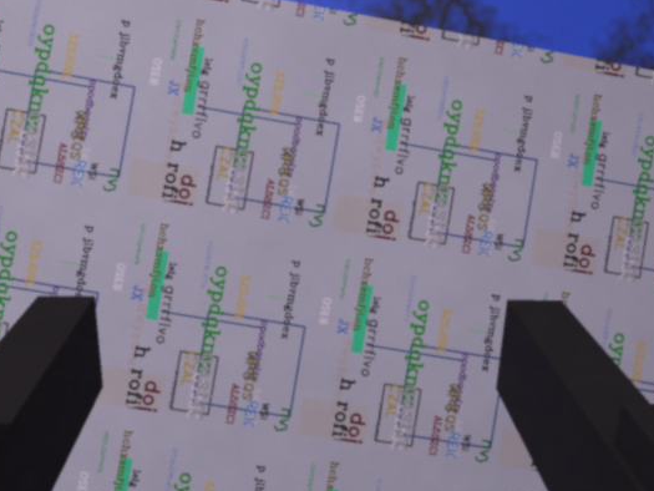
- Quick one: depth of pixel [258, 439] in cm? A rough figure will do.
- 24cm.
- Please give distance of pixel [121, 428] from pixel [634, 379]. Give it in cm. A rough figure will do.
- 19cm.
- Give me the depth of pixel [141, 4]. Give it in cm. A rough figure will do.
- 24cm.
